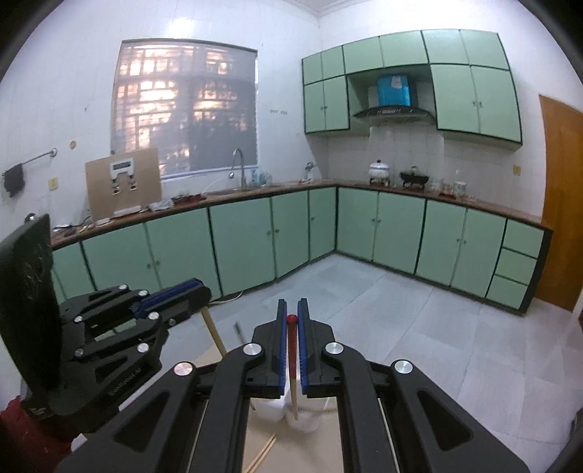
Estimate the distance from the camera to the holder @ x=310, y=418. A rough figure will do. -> I'd estimate 0.3 m.
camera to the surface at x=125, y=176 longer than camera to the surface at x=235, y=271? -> nope
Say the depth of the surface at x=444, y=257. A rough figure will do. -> The surface at x=444, y=257 sits about 1.6 m away.
